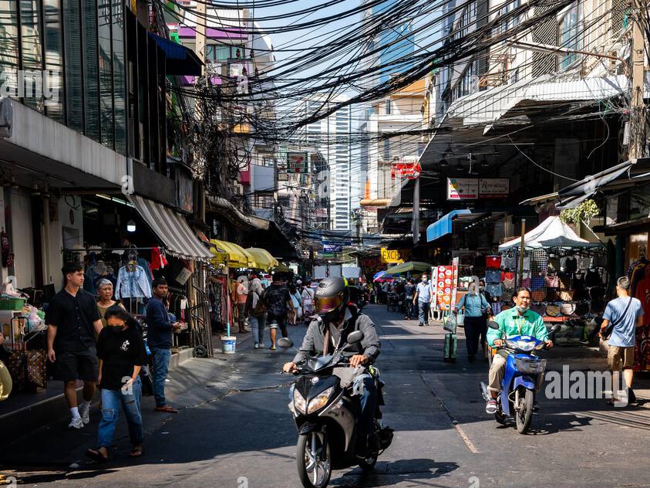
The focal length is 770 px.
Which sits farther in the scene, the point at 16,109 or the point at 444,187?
the point at 444,187

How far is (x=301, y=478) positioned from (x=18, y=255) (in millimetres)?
9000

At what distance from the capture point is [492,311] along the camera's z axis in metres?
18.1

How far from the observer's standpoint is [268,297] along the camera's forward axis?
21.0 metres

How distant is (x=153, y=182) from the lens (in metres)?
18.1

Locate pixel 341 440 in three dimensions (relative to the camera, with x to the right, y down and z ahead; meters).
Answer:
(0.15, 1.70, 6.76)

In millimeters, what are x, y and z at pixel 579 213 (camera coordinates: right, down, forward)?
(5922, -708, 17756)

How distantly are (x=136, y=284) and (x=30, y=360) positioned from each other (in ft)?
12.1

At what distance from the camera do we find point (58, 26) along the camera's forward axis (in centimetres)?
1272

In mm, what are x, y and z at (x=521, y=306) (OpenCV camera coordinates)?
(2514, 792, 9815)

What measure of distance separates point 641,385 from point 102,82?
11330 millimetres

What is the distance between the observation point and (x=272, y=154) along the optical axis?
150 ft

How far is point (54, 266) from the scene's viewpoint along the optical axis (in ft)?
49.6

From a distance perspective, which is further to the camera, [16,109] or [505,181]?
[505,181]

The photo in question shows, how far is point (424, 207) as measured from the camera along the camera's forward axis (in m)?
40.8

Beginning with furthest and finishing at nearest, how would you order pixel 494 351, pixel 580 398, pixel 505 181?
pixel 505 181
pixel 580 398
pixel 494 351

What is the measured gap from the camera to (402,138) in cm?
3882

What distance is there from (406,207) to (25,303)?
32.1m

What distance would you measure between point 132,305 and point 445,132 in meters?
11.3

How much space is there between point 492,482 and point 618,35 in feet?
48.3

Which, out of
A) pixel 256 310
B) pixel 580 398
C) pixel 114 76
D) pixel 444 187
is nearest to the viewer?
pixel 580 398

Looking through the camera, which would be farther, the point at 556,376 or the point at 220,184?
the point at 220,184

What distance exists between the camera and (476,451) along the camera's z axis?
27.2 ft
